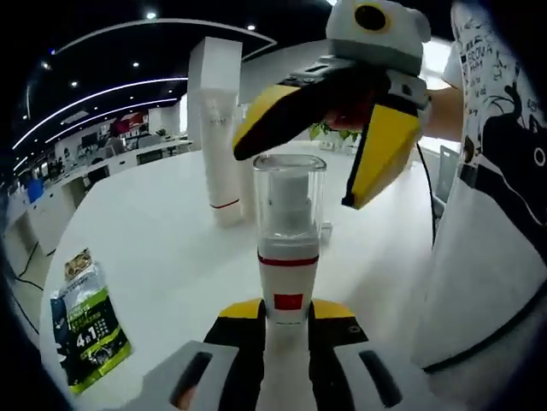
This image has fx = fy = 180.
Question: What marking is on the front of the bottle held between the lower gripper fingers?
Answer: It has a solid red rectangle below a thin red band.

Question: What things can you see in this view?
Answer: pump bottle, white box, packet, table, grippers, person

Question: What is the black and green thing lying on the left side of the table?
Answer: a snack-style packet

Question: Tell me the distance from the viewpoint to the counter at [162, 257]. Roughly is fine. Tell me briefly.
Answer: It's 0.18 m away.

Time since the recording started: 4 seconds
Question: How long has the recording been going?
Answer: 4 seconds

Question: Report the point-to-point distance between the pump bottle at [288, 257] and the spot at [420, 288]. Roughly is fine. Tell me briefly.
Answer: Somewhere around 0.18 m.

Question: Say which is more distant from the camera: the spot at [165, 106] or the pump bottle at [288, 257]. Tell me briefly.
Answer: I think the spot at [165, 106].

